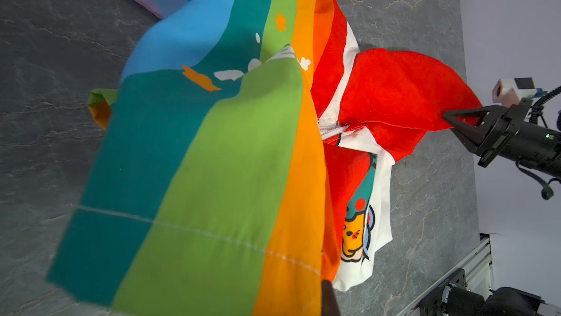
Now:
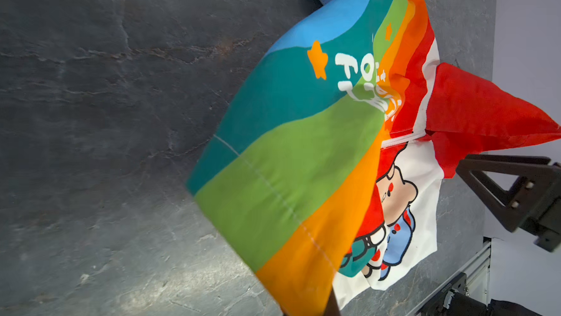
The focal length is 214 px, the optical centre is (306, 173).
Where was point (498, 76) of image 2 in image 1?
[473, 82]
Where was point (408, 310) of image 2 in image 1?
[405, 304]
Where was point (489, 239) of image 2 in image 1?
[487, 236]
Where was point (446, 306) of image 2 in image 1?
[445, 300]
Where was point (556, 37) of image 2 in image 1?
[519, 43]
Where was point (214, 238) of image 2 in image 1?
hidden
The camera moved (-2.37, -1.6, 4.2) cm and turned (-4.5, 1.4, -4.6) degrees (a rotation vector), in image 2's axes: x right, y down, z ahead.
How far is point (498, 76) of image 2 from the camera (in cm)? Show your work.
Match in image 1: (473, 82)
Lens distortion: small, but non-square pixels can throw off triangulation
Depth ≈ 57.7 cm
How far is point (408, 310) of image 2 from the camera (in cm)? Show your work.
Match in image 1: (405, 304)
Lens distortion: small, but non-square pixels can throw off triangulation
Depth ≈ 37.1 cm
